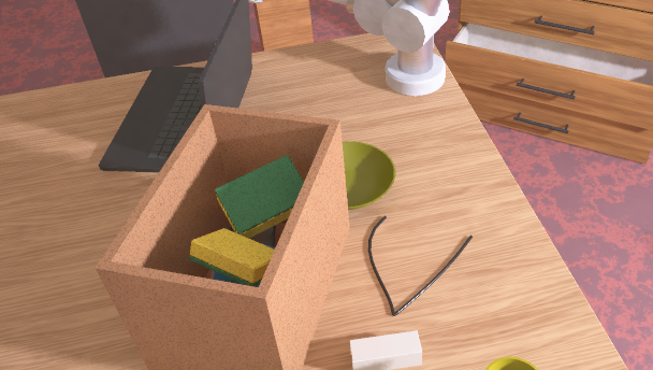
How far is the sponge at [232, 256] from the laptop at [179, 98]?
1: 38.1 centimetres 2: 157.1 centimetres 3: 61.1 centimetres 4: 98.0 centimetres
3
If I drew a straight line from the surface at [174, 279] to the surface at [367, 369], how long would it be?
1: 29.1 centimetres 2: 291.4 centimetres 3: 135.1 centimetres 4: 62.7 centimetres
1
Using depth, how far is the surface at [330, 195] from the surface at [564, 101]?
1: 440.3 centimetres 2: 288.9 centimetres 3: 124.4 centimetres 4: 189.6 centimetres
3
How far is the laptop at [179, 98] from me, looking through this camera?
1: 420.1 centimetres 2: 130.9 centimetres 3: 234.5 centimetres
2
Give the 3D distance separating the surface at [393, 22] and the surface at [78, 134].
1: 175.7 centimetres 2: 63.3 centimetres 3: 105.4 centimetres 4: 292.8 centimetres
2
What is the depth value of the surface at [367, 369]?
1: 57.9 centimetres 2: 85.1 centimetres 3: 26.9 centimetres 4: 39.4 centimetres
2
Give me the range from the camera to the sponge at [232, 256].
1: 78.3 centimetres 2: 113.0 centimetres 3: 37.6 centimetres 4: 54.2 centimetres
1
